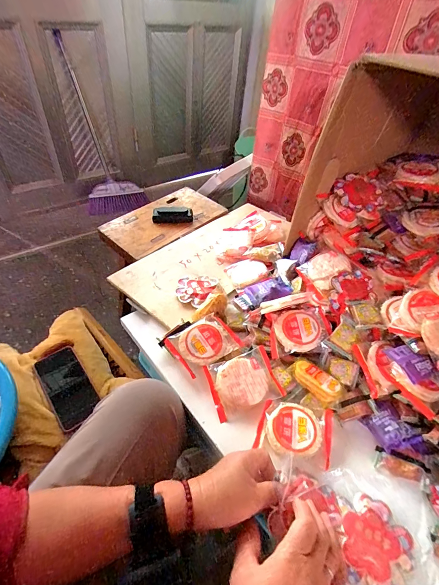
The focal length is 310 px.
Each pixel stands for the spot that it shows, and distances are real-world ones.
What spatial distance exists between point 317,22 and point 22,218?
1889 mm

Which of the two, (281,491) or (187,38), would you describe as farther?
(187,38)

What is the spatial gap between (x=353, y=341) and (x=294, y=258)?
0.234 meters

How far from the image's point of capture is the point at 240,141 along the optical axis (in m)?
1.825

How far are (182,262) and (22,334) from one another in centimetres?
81.6

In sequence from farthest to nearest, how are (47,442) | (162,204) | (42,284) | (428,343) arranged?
(42,284) > (162,204) > (47,442) > (428,343)

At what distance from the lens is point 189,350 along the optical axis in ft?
1.764

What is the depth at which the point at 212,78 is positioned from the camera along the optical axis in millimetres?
2148

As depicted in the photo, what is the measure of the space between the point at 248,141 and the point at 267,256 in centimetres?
137.4

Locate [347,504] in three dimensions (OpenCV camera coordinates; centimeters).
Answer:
(16.7, 27.5, 40.6)

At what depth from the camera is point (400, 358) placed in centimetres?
47.9

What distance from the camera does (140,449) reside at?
0.418 m

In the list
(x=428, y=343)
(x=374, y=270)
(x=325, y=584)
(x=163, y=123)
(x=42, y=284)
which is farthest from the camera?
(x=163, y=123)

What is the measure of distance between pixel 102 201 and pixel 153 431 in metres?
1.905

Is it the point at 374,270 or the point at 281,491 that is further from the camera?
the point at 374,270

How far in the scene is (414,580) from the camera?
13.83 inches

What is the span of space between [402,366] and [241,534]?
0.326 m

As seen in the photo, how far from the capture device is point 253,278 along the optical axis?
2.213 feet

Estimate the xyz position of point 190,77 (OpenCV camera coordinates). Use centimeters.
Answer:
(-20.6, -153.1, 219.6)

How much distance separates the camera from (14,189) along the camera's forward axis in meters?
1.793

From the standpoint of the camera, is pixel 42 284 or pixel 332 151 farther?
pixel 42 284

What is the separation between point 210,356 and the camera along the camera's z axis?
1.748 feet

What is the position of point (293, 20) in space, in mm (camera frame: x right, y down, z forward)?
(212, -775, 876)
